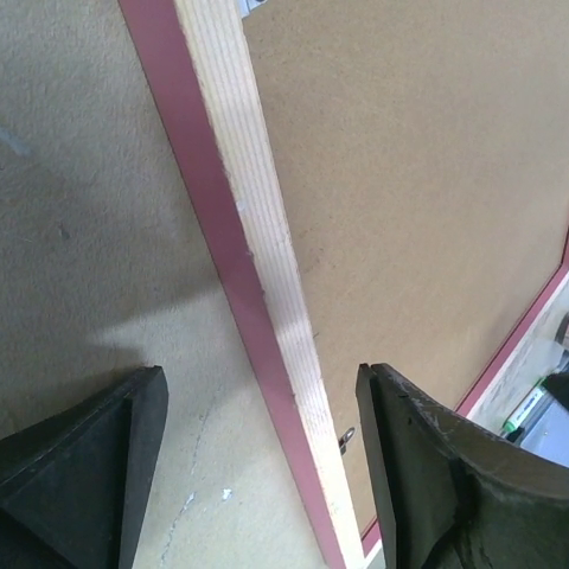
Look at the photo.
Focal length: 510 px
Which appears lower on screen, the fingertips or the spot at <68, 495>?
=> the spot at <68, 495>
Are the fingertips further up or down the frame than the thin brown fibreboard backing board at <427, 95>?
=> down
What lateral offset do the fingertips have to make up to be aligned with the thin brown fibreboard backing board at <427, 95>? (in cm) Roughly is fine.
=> right by 6 centimeters
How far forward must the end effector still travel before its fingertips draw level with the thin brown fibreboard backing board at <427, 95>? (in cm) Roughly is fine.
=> ~12 centimeters
